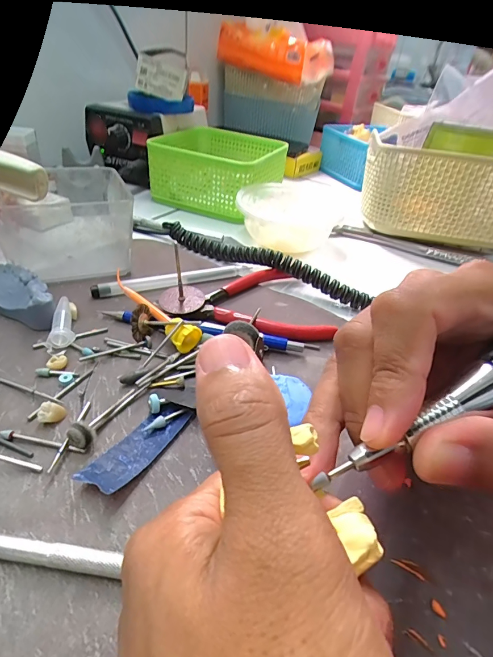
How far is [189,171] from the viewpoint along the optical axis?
0.41m

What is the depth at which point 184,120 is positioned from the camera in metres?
0.46

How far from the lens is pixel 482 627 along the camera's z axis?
14.1 cm

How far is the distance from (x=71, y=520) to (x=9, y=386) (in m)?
0.09

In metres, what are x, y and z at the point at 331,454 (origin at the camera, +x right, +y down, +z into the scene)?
(0.029, 0.042, 0.127)

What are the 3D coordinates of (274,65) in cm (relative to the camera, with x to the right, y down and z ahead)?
(4.1, -39.6, 57.5)

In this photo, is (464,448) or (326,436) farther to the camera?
(326,436)

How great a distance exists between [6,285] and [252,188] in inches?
9.49

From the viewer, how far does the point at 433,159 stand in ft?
1.16

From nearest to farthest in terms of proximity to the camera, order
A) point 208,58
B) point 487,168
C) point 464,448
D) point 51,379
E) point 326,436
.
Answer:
point 464,448, point 326,436, point 51,379, point 487,168, point 208,58

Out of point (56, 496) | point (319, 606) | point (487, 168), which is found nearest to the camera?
point (319, 606)

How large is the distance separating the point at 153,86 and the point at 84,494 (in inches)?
16.89

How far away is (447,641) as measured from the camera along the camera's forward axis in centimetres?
13.7

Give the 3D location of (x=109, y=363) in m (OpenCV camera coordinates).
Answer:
(-0.082, 0.021, 0.230)

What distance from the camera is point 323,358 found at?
0.25 m

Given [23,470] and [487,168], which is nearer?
[23,470]

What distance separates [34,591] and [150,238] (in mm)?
294

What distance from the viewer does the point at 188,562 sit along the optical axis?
0.08 meters

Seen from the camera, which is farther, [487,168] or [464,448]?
[487,168]

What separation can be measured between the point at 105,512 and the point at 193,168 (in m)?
0.34

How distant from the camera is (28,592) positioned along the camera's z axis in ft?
0.45

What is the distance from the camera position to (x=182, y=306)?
10.53 inches
